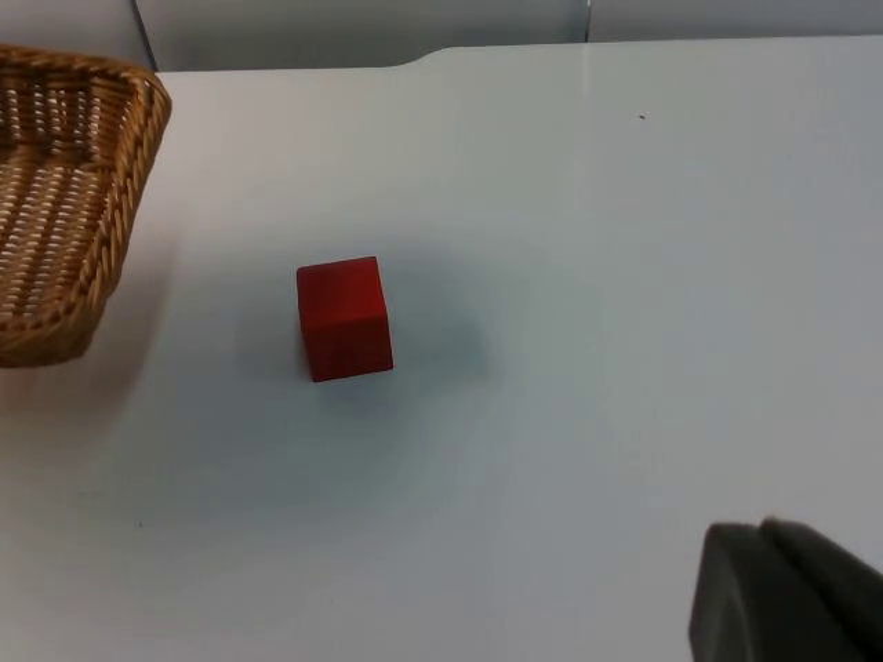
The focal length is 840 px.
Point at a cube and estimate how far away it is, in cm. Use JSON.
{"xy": [345, 323], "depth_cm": 46.1}
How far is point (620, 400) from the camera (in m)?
0.482
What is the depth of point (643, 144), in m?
0.645
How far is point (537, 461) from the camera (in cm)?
45.6
